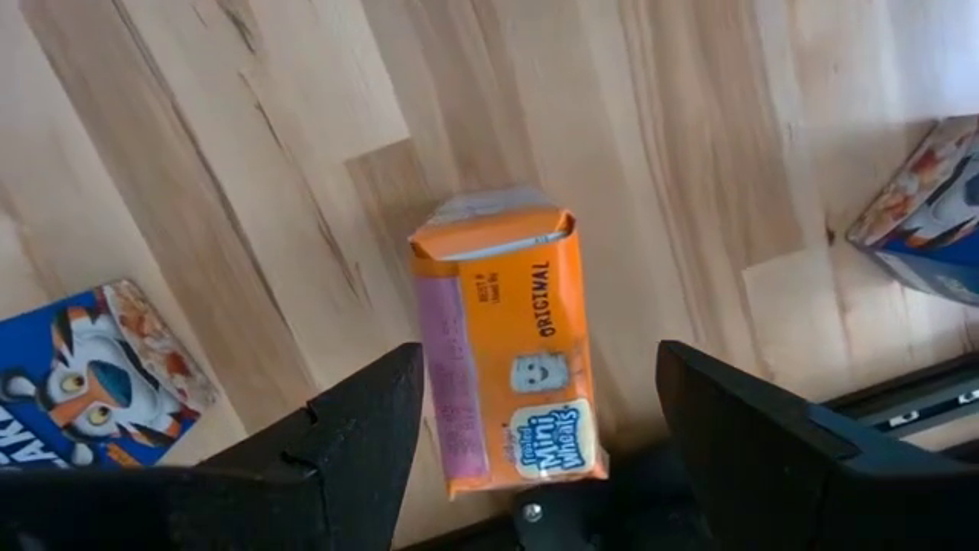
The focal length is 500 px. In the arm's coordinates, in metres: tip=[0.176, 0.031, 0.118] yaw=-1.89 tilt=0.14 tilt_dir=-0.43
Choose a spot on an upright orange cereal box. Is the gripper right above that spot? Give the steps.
Upright orange cereal box: pixel (505, 360)
Going straight down, the gripper lands at: (543, 346)
Error right in the image ~ -0.009 m
Error up in the image ~ -0.004 m
Image right, in the arm's axes = (cos(yaw), sin(yaw)) = (cos(-1.89), sin(-1.89)) = (-0.314, -0.949)
Image up, in the arm's axes = (-sin(yaw), cos(yaw)) = (0.949, -0.314)
Move = error right * image right + error up * image up = -0.009 * (-0.314, -0.949) + (-0.004) * (0.949, -0.314) = (-0.001, 0.010) m
New position = tip + move = (0.176, 0.031) + (-0.001, 0.010) = (0.175, 0.041) m
Length of the move = sqrt((-0.001)**2 + 0.010**2) = 0.010 m
Lined up (within 0.02 m)? 0.010 < 0.02, so yes
